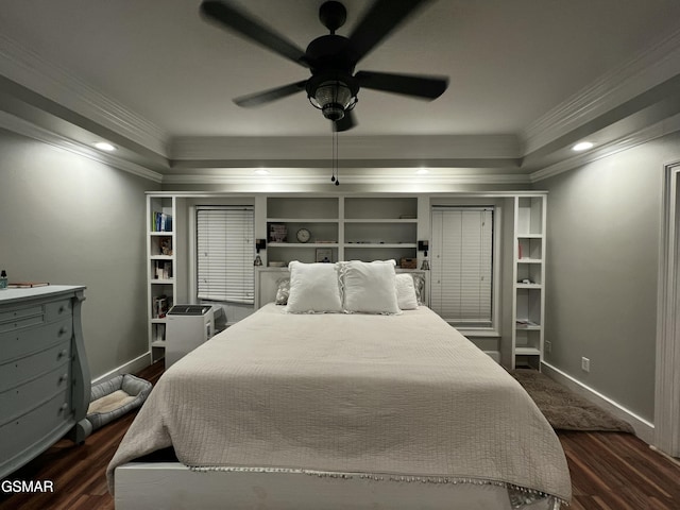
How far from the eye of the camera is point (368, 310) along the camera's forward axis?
3023 millimetres

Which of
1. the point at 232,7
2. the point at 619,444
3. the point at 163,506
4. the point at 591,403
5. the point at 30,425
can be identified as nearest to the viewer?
the point at 232,7

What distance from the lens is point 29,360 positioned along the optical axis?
1.90 m

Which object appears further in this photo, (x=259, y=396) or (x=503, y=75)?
(x=503, y=75)

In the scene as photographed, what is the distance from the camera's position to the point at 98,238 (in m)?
3.09

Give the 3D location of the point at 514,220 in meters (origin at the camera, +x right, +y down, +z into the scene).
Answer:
(1.83, -0.36, 3.52)

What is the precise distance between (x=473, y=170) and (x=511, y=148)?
0.42 metres

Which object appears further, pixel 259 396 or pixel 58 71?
pixel 58 71

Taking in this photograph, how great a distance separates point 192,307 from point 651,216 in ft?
13.1

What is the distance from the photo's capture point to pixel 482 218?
158 inches

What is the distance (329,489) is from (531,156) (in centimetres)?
321

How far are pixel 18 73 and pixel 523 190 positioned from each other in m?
4.36

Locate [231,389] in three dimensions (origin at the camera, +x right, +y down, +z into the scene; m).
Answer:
(-0.53, 0.65, 1.63)

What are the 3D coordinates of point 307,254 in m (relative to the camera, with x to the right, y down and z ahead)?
(-0.40, -0.01, 4.13)

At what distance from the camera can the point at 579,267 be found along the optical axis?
121 inches

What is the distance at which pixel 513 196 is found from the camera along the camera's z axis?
11.5ft

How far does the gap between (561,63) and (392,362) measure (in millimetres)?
2039

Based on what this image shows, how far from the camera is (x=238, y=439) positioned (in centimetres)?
160

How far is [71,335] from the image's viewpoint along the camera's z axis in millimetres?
2236

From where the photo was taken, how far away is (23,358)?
6.13 ft

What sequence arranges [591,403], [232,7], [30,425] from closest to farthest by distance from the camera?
[232,7] < [30,425] < [591,403]

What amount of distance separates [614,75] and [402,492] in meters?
2.70
